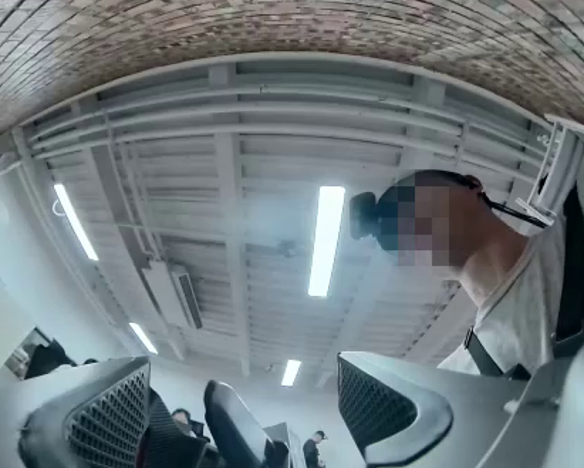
Distance of the spot at pixel [277, 184] from the lens? No need to be exact. Tell me briefly.
Answer: The spot at pixel [277, 184] has a depth from the camera of 2.0 m.
Distance of the spot at pixel [189, 204] from the lens? No need to be exact. Tell me briefly.
Answer: The spot at pixel [189, 204] has a depth from the camera of 2.1 m.
Distance of the spot at pixel [76, 184] from the lens? No need to be exact. Tell me briefly.
Answer: The spot at pixel [76, 184] has a depth from the camera of 1.9 m.
Distance of the spot at pixel [270, 256] from the lens? No need to be exact. Tell me briefly.
Answer: The spot at pixel [270, 256] has a depth from the camera of 2.4 m.
